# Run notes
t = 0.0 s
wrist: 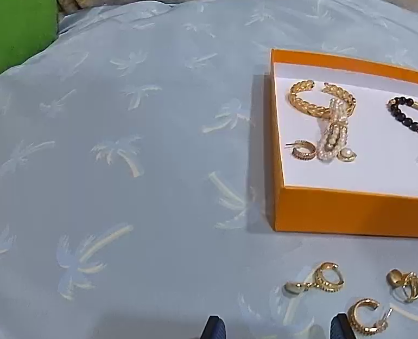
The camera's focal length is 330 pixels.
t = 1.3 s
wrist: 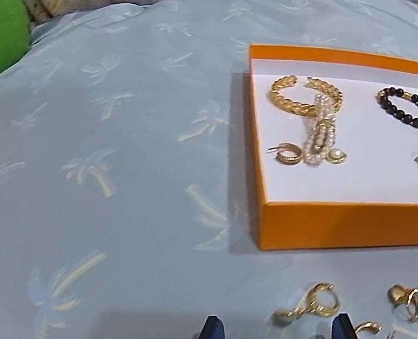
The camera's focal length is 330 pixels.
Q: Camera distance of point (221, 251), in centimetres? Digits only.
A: 15.6
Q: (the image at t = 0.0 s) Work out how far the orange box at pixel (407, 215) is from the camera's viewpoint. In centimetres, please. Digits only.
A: 15.2
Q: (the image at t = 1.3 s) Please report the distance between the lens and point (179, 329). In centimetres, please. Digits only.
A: 12.6
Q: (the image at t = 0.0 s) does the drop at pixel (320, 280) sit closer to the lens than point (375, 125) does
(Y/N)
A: Y
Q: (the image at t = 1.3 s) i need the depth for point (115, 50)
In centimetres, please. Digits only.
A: 36.4
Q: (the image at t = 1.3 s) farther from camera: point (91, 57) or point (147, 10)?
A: point (147, 10)
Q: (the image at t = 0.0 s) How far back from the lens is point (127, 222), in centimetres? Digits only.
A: 18.3
